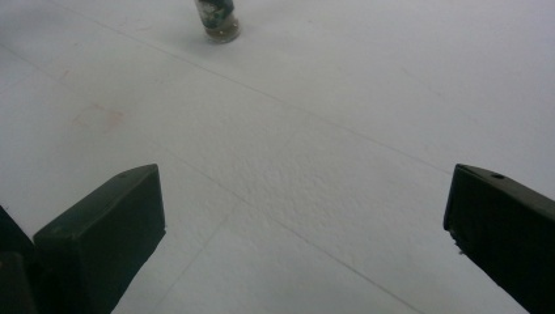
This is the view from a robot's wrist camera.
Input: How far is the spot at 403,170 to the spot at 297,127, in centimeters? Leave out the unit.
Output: 8.6
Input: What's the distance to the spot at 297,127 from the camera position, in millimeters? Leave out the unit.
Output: 233
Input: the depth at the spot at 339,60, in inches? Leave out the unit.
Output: 10.7
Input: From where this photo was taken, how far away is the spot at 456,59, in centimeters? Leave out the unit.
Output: 25.6
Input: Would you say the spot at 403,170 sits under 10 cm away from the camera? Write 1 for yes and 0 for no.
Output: 0
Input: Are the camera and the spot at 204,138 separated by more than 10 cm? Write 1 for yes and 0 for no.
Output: 1
